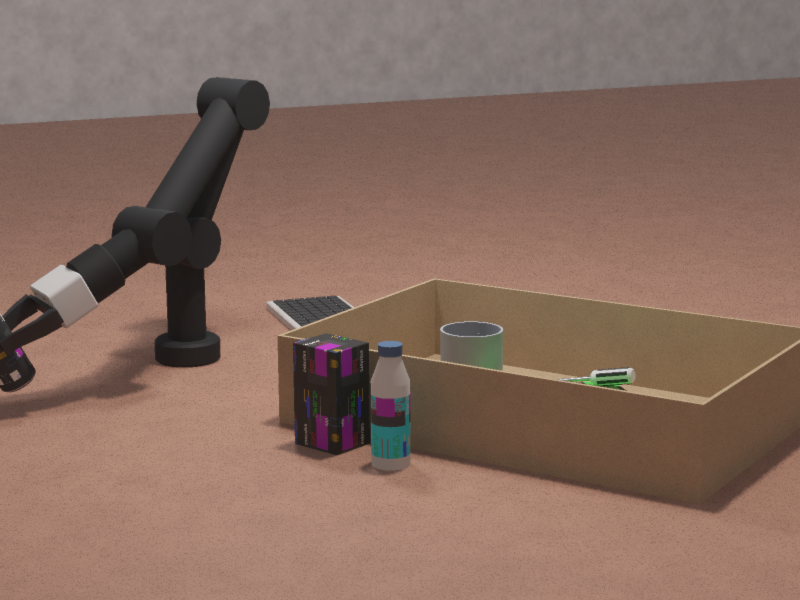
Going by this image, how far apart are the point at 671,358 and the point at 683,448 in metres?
0.437

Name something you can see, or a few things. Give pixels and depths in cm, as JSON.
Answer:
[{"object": "screwdriver", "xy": [608, 377], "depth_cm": 227.6}, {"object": "box", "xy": [331, 393], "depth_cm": 210.0}]

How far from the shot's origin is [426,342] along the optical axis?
2545 mm

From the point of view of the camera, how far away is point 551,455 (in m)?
2.032

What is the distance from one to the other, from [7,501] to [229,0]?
3.723 metres

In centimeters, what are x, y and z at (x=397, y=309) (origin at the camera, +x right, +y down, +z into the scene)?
(-0.4, 1.4, 246.2)

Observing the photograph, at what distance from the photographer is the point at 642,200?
3.880 m

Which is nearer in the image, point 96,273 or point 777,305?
point 96,273

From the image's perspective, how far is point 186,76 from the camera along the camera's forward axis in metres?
5.471

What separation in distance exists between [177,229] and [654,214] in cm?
162.8

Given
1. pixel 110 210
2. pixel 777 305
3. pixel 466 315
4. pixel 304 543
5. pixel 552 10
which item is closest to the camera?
pixel 304 543

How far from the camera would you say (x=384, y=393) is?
203.7cm

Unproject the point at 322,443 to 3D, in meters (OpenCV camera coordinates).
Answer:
(-0.098, 0.181, 2.127)

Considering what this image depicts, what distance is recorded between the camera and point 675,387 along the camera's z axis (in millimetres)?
2364

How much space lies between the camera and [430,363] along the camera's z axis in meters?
2.100

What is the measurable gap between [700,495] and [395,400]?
380mm

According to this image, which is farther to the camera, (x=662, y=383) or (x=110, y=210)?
(x=110, y=210)

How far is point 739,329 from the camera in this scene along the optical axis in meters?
2.295
